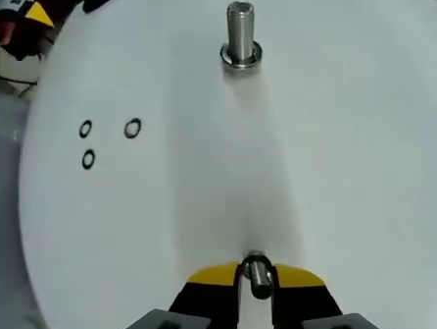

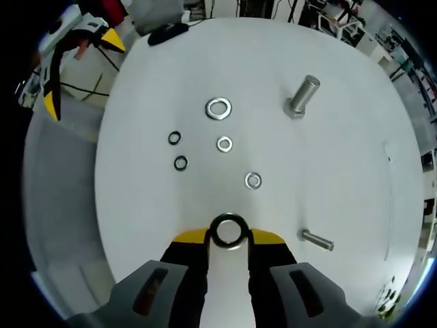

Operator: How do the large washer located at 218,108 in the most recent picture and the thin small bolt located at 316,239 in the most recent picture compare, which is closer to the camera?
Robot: the thin small bolt
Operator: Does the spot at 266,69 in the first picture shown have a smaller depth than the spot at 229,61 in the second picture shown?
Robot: yep
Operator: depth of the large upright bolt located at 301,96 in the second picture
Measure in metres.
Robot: 0.140 m
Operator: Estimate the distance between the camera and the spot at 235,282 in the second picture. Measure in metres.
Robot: 0.140 m
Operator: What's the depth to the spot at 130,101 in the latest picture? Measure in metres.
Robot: 0.196 m
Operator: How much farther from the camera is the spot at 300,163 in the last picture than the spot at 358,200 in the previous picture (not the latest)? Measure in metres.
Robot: 0.032 m
